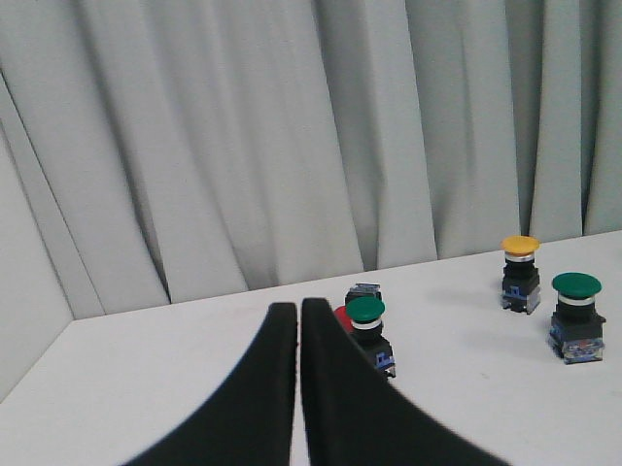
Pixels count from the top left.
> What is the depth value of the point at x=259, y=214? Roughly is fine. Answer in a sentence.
The range from the camera to the point at x=259, y=214 is 0.66 meters.
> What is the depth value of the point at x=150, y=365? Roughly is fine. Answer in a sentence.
The range from the camera to the point at x=150, y=365 is 0.56 meters.
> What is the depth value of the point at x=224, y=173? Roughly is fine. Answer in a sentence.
The range from the camera to the point at x=224, y=173 is 0.64 meters.
